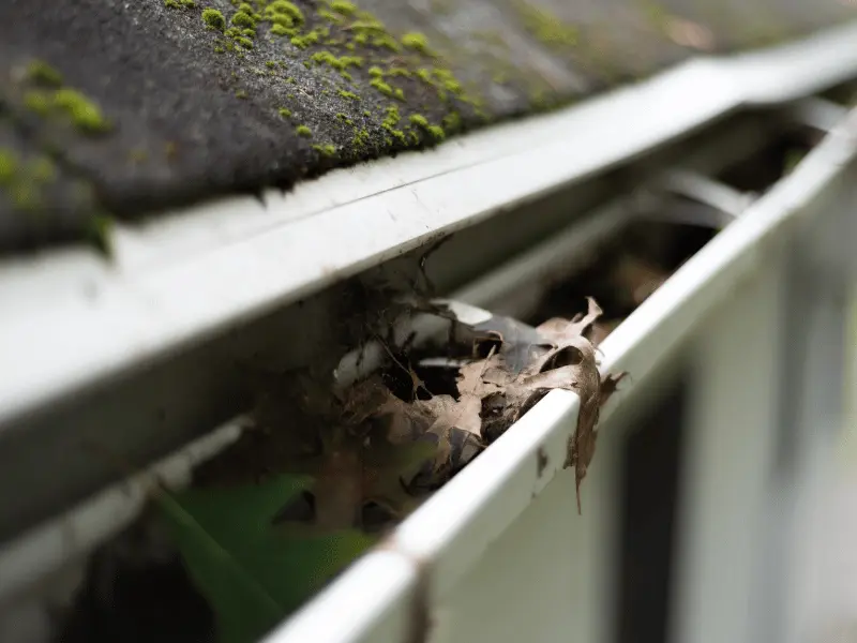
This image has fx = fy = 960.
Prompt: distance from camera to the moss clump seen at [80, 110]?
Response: Roughly 31.9 centimetres.

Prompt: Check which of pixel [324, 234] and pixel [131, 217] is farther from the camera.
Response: The farther one is pixel [324, 234].

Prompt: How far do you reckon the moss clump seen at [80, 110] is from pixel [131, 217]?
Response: I'd say 4.1 centimetres.

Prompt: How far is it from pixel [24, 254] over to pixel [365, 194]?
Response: Roughly 15.2 centimetres in a straight line.

